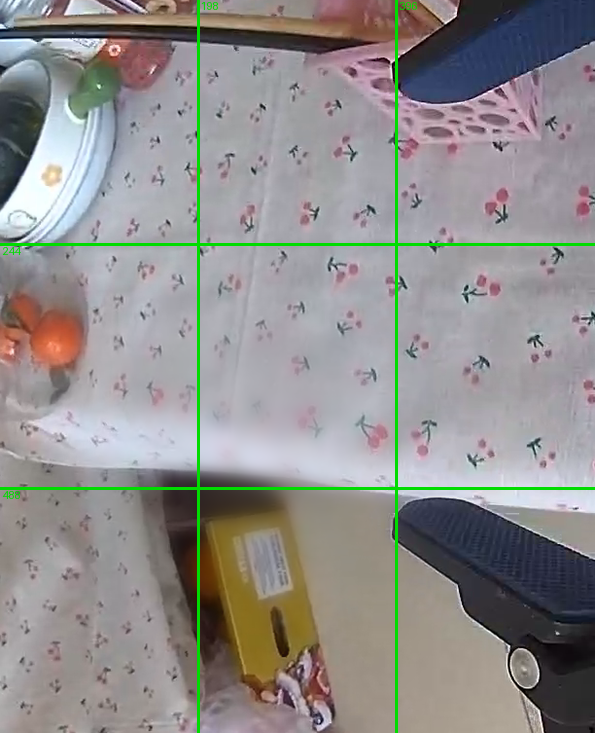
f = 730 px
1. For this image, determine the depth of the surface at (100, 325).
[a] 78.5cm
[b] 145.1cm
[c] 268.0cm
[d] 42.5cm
d
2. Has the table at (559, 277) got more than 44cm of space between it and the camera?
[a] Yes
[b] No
b
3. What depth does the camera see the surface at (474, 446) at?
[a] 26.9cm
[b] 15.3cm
a
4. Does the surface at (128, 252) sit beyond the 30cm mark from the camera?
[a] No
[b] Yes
b
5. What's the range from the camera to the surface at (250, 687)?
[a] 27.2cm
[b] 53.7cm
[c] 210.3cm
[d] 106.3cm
b
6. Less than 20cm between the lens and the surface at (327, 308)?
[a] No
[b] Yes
a
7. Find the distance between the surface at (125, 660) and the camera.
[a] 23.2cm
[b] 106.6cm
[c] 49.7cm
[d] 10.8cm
c
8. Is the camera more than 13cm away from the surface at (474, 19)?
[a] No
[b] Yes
a
